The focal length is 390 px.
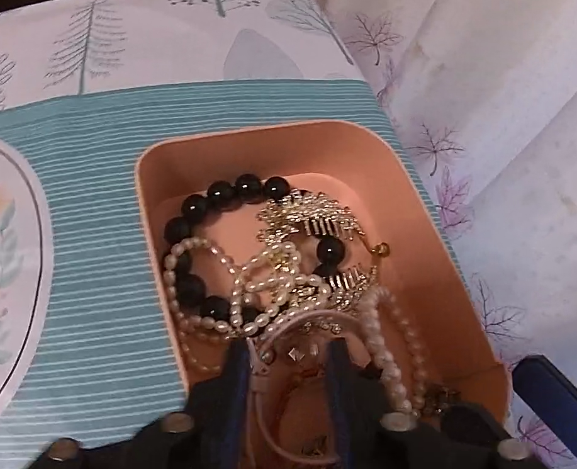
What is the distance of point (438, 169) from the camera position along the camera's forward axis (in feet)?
1.590

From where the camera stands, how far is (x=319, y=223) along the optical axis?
0.193m

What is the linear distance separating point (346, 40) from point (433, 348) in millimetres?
514

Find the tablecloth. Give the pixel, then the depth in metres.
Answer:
[99, 37], 0.253 metres

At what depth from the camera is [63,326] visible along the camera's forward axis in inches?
6.25

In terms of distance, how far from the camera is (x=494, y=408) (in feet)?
0.476

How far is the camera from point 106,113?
22.1cm

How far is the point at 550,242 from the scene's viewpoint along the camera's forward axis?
258 millimetres

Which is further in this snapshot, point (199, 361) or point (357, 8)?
point (357, 8)

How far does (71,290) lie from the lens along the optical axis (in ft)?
0.549

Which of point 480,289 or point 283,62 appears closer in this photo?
point 283,62

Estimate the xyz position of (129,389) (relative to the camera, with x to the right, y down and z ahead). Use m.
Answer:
(-0.072, 0.070, 0.155)

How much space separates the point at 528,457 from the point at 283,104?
0.245 metres

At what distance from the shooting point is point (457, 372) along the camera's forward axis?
17.2cm

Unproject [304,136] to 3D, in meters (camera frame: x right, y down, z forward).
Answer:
(0.008, -0.051, 0.196)

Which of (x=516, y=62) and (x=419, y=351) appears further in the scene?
(x=516, y=62)

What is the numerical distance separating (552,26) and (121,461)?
384 millimetres

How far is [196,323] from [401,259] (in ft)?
0.370
